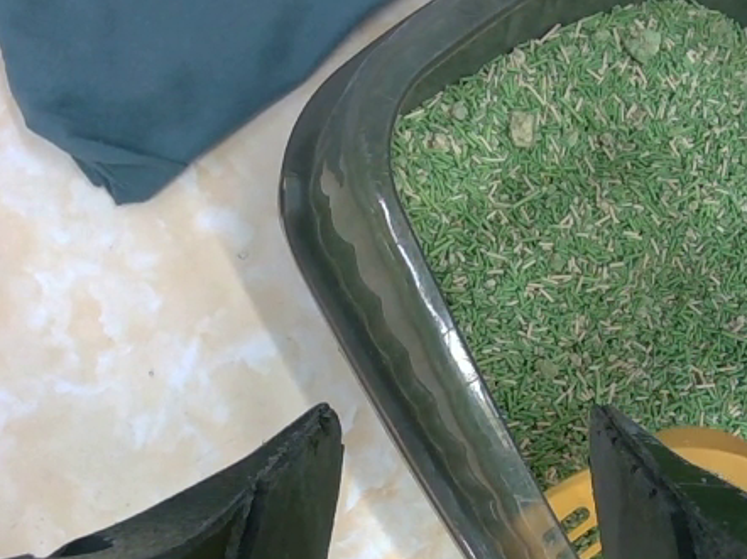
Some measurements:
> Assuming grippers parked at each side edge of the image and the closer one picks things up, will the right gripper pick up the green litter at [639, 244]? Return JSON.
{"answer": "yes"}
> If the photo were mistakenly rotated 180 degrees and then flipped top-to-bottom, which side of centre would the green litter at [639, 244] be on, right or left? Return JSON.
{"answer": "left"}
